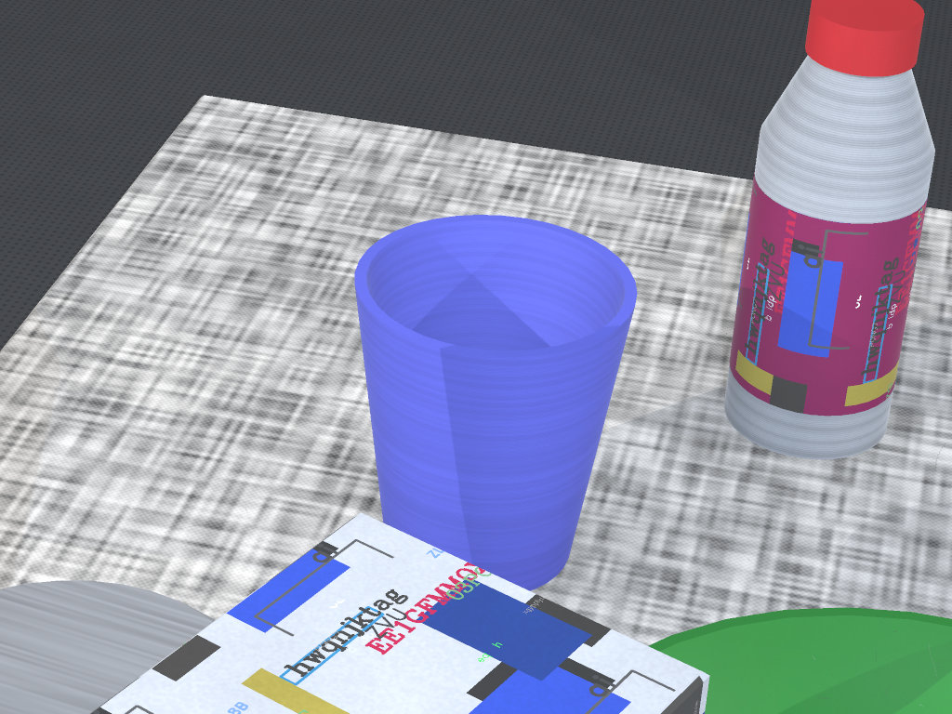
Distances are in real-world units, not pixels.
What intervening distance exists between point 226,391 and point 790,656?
0.685 feet

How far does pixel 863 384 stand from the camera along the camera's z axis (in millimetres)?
667

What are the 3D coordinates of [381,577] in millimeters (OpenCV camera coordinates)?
(-14, 34, 362)

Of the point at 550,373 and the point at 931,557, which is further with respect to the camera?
the point at 931,557

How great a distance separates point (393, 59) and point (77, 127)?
381mm

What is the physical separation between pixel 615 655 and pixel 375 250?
0.878 feet

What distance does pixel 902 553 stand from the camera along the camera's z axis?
64.1cm

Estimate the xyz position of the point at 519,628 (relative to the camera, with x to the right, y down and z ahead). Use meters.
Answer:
(0.006, 0.040, 0.354)

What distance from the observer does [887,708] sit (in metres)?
0.554

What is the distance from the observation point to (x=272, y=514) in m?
0.640

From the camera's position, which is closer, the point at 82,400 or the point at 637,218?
the point at 82,400

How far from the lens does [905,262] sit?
2.141ft

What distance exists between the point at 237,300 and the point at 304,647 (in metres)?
0.396

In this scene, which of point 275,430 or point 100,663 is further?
point 275,430

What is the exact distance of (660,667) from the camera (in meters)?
0.348

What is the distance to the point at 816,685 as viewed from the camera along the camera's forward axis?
1.819 feet

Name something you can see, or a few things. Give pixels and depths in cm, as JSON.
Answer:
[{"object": "bottle", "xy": [833, 237], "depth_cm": 64.0}]

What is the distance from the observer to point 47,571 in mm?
614
